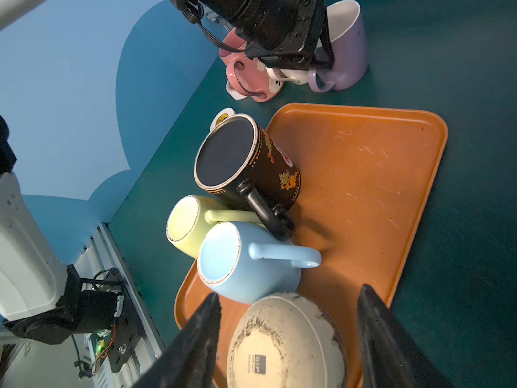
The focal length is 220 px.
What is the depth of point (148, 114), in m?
0.634
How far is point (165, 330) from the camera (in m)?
0.347
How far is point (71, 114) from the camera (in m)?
0.525
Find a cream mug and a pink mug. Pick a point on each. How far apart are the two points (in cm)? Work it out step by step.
Cream mug: pixel (287, 342), depth ≈ 16.6 cm
Pink mug: pixel (250, 77), depth ≈ 40.7 cm
Difference across the image ≈ 30.1 cm
Depth difference = 40.7 - 16.6 = 24.1 cm
Straight-line distance = √(difference across the image² + depth difference²) = √(30.1² + 24.1²) = 38.6 cm
